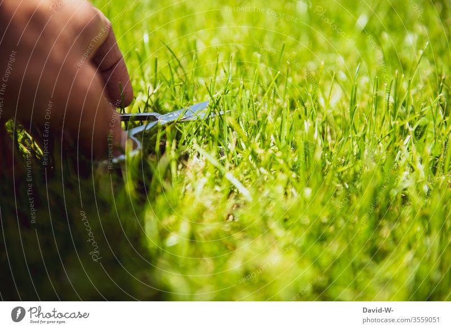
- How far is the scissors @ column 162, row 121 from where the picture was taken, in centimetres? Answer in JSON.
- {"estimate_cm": 43.5}
